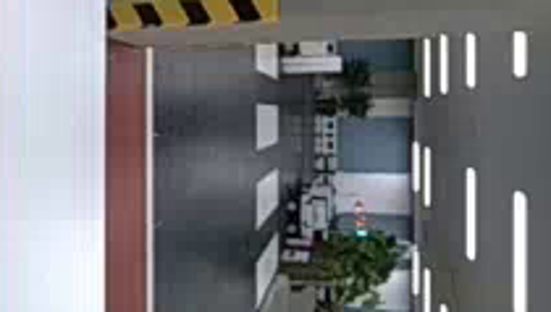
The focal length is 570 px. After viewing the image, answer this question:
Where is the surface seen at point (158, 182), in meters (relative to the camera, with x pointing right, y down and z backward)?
(-0.686, 0.153, -3.270)

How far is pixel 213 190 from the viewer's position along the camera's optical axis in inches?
181.94

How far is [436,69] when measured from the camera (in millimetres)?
9811

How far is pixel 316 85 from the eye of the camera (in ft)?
36.899

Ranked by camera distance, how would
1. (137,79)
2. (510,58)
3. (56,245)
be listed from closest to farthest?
1. (56,245)
2. (137,79)
3. (510,58)

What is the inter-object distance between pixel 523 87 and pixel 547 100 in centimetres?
69.8

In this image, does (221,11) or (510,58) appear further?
(510,58)

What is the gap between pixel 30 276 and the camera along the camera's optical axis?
44.4cm

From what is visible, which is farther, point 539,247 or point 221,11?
point 539,247

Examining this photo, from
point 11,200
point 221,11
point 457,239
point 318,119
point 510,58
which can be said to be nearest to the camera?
point 11,200

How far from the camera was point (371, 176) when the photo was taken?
35.422 feet

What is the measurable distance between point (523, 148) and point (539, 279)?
125.8cm

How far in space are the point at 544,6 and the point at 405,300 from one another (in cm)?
871.6

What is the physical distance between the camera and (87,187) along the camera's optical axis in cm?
53.7

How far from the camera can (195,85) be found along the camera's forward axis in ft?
13.092

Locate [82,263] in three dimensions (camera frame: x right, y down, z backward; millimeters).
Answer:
(-186, 104, -531)

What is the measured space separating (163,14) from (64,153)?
5.604 ft

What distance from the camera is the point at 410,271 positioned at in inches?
400.74

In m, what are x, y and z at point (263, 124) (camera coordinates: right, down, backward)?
(-0.175, -0.391, -7.032)

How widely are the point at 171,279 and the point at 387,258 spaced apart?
20.849ft

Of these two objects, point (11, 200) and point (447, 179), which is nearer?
point (11, 200)

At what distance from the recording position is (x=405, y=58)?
35.572 feet

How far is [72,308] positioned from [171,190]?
3.054 m
